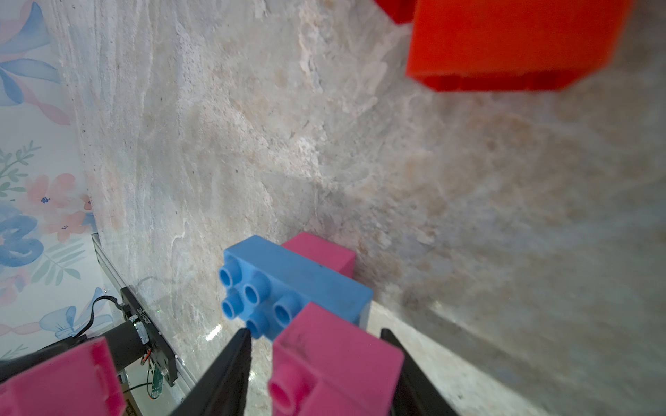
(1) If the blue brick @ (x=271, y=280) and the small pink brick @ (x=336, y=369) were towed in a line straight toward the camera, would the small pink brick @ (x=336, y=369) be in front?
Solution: Yes
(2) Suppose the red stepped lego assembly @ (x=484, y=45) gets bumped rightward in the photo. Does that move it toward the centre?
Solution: No
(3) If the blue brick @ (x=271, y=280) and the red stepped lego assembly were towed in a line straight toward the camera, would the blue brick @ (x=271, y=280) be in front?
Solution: No
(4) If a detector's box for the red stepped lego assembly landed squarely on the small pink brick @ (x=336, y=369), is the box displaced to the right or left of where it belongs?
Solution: Left
